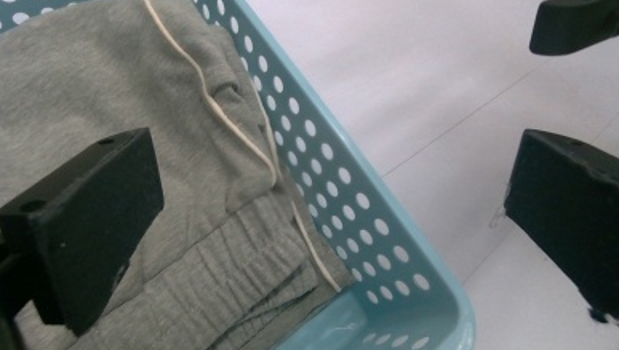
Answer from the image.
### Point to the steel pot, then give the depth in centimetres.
Not in this picture.

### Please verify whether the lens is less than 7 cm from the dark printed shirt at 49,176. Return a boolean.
Not visible.

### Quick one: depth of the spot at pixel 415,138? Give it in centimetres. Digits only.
28.4

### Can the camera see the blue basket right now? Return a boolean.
True

